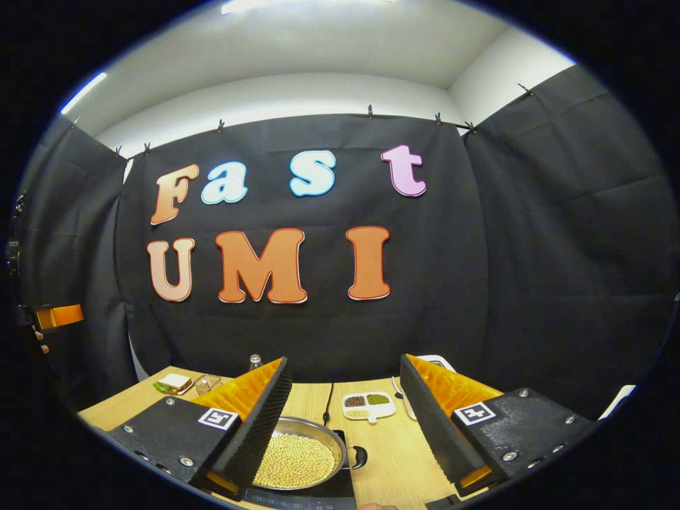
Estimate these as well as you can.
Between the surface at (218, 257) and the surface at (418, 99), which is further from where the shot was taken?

the surface at (418, 99)

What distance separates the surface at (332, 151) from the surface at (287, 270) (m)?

Around 0.624 m.

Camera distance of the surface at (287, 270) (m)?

It's about 0.854 m away.

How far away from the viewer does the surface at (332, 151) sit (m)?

Roughly 0.924 m.

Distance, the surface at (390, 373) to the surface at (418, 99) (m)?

Looks like 1.804 m.

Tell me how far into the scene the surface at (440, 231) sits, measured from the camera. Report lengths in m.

0.909 m.

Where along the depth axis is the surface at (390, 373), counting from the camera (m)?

0.847 m.

